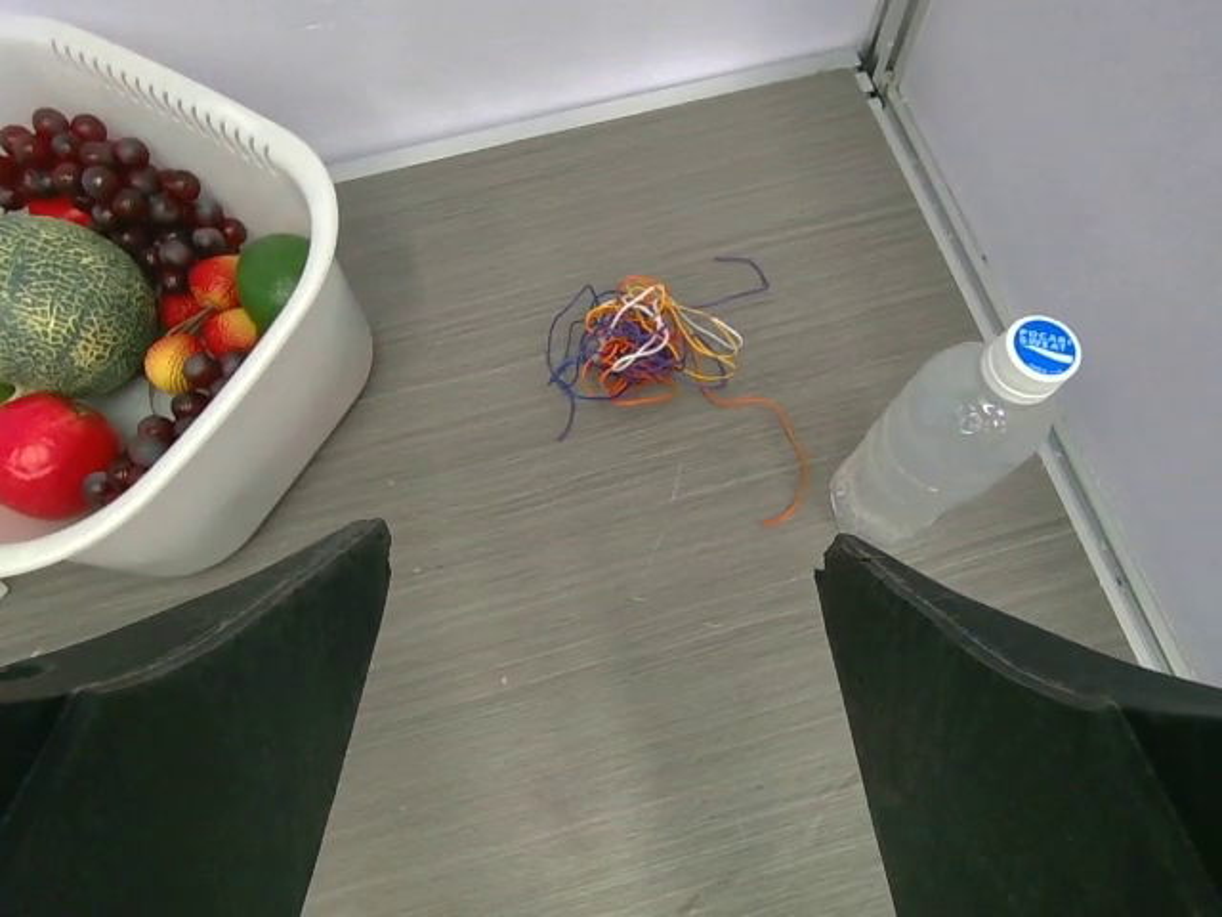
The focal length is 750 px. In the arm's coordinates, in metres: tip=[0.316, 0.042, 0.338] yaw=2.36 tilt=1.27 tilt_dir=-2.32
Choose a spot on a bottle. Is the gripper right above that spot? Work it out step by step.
Bottle: at (946, 440)
Where the gripper would land: (652, 694)
Gap right in the picture ≈ 0.141 m
Gap up in the picture ≈ 0.099 m
Picture right, in the arm's axes = (cos(yaw), sin(yaw)) = (cos(2.36), sin(2.36)) = (-0.710, 0.704)
Picture up, in the arm's axes = (-sin(yaw), cos(yaw)) = (-0.704, -0.710)
Move = gap right · picture right + gap up · picture up = 0.141 · (-0.710, 0.704) + 0.099 · (-0.704, -0.710) = (-0.170, 0.029) m
Goal = tip + move = (0.316, 0.042) + (-0.170, 0.029) = (0.146, 0.071) m
Distance to move = √((-0.170)² + 0.029²) = 0.172 m
Lined up (within 0.02 m)? 0.172 ≥ 0.02, so no
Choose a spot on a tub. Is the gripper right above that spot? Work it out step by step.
Tub: at (287, 384)
Where the gripper would land: (652, 694)
Gap right in the picture ≈ -0.196 m
Gap up in the picture ≈ 0.153 m
Picture right, in the arm's axes = (cos(yaw), sin(yaw)) = (cos(2.36), sin(2.36)) = (-0.710, 0.704)
Picture up, in the arm's axes = (-sin(yaw), cos(yaw)) = (-0.704, -0.710)
Move = gap right · picture right + gap up · picture up = -0.196 · (-0.710, 0.704) + 0.153 · (-0.704, -0.710) = (0.031, -0.247) m
Goal = tip + move = (0.316, 0.042) + (0.031, -0.247) = (0.347, -0.205) m
Distance to move = √(0.031² + (-0.247)²) = 0.249 m
Lined up (within 0.02 m)? 0.249 ≥ 0.02, so no
